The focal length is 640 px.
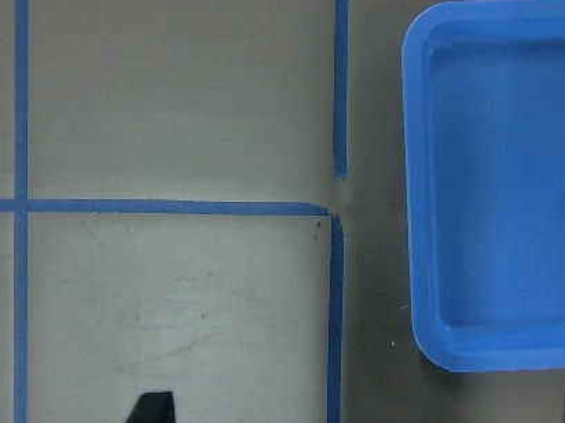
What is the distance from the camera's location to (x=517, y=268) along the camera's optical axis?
480 millimetres

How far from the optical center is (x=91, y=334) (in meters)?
0.503

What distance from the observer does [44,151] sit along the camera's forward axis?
492mm

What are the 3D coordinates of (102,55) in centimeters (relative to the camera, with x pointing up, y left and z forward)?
(11.8, 13.5, 48.3)

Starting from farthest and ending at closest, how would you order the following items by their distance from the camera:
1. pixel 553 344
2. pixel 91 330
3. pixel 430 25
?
pixel 91 330
pixel 553 344
pixel 430 25

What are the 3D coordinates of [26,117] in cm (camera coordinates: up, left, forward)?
(7.1, 19.2, 49.0)

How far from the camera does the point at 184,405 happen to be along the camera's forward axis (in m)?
0.504

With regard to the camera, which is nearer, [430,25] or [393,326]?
[430,25]

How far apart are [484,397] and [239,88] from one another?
0.302 m

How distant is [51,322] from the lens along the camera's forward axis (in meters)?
0.504

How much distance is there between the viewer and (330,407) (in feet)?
1.635

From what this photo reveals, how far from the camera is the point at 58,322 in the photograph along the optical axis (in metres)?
0.504

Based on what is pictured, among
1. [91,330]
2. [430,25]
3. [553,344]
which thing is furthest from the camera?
[91,330]

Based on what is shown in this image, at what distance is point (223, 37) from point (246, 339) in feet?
0.756

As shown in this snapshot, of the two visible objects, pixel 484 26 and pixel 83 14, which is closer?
pixel 484 26

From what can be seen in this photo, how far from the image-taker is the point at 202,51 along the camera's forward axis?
478mm

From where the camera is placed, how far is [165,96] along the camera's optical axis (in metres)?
0.483

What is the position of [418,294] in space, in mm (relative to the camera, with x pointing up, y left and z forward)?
(-59, -98, 456)

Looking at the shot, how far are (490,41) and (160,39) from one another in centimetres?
24.8

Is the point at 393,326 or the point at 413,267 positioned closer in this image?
the point at 413,267

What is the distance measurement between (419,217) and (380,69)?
11.6 centimetres

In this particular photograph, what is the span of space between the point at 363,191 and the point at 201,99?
14.1 cm

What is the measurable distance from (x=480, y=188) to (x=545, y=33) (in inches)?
4.96
